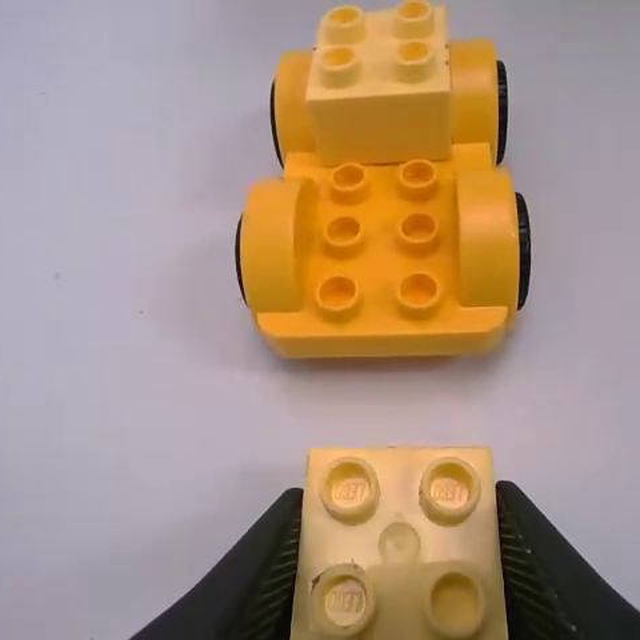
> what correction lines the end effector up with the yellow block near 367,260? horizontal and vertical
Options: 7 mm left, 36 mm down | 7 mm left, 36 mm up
7 mm left, 36 mm up
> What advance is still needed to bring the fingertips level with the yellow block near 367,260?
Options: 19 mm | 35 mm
35 mm
